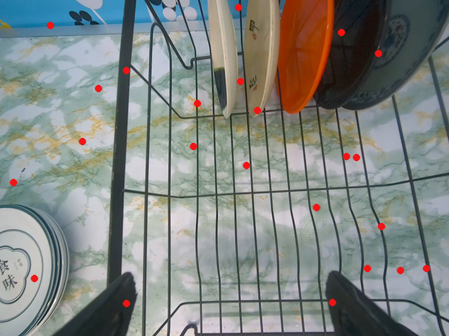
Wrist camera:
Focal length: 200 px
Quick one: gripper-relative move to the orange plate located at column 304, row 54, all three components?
Right 0.092 m; up 0.100 m; forward 0.205 m.

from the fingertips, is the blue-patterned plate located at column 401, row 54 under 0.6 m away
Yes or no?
Yes.

